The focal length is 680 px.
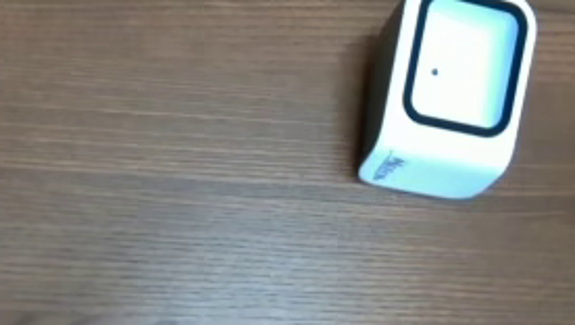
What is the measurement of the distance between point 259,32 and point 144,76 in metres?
0.09

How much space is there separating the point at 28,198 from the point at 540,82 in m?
0.38

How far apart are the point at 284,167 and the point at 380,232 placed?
0.08 m

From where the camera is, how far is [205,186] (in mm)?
444

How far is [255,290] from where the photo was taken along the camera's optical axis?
16.88 inches

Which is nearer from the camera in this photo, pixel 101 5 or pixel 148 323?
pixel 148 323

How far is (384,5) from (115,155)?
23.2cm

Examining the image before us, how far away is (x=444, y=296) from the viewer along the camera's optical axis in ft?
1.50

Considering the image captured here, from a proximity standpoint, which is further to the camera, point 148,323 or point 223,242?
point 223,242

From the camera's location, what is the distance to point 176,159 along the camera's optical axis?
0.45 meters

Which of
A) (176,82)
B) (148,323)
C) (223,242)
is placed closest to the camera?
(148,323)

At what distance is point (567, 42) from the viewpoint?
0.55 metres

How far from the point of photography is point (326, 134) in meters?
0.48

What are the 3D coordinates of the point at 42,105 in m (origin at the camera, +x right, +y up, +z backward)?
(-0.158, 0.036, -0.437)

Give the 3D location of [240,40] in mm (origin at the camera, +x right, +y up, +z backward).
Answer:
(-33, 85, -485)

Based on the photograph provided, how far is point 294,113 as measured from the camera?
47.6 cm

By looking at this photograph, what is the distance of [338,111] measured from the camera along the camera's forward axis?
48.4 cm

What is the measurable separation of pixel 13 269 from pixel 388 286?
0.24m

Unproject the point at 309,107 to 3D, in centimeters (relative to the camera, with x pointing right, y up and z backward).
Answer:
(1.5, 3.8, -48.0)

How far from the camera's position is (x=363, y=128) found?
484mm

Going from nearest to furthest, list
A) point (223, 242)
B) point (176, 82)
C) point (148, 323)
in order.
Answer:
point (148, 323) < point (223, 242) < point (176, 82)

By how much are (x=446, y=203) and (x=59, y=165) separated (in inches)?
10.38
